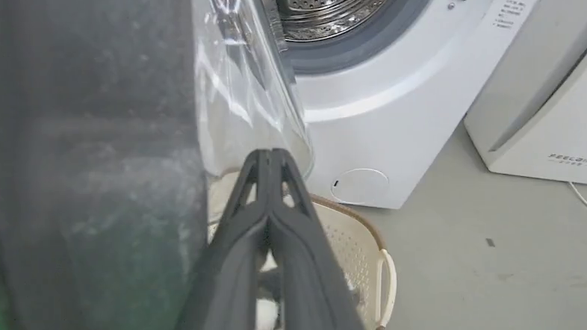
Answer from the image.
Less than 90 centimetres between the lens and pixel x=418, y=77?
Yes.
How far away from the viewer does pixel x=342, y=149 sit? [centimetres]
66.2
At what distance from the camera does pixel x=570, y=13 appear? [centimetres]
74.0
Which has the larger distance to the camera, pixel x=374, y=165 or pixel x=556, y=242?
pixel x=556, y=242
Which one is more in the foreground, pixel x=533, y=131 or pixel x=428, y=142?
pixel x=428, y=142
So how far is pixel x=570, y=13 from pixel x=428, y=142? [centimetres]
44.5
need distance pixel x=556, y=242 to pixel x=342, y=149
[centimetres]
59.5
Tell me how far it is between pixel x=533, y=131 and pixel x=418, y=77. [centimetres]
47.7
